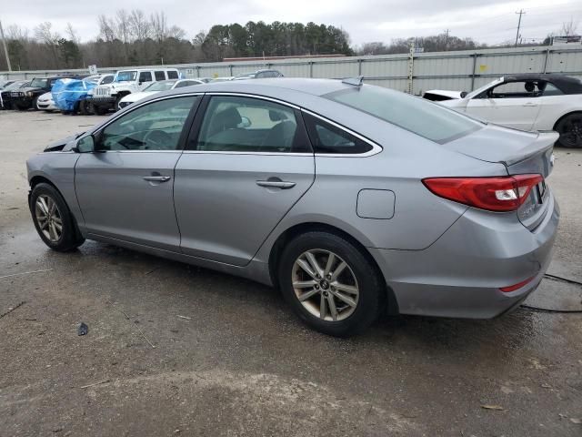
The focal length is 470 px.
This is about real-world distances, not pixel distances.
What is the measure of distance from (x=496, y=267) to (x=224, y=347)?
66.8 inches

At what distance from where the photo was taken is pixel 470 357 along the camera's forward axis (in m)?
2.86

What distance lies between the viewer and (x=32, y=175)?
15.3 feet

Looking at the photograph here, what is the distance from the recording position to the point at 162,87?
18562mm

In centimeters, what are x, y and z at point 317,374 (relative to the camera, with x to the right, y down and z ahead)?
(15, 90, 273)

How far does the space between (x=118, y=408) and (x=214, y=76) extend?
31.7m

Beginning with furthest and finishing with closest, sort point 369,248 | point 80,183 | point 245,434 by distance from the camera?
point 80,183, point 369,248, point 245,434

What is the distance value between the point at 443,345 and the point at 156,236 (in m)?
2.28

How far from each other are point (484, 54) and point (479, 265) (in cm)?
2184

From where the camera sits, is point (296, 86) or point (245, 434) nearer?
point (245, 434)

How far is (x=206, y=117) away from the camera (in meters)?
3.48

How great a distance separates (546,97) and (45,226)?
9305 mm

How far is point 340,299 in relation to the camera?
9.70ft

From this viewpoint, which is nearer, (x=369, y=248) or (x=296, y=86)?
(x=369, y=248)

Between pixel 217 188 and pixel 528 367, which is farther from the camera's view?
pixel 217 188

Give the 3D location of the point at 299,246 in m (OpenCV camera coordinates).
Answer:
(0.05, 0.17, 2.97)

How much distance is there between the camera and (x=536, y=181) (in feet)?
8.71

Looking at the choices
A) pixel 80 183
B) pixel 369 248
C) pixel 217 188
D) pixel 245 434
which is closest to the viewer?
pixel 245 434

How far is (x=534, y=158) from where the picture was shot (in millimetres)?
2744

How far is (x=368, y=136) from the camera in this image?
2779 mm

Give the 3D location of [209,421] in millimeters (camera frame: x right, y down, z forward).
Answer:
(-410, 1023, 2383)

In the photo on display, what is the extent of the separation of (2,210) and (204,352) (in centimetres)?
497

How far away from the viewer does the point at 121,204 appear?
3912mm
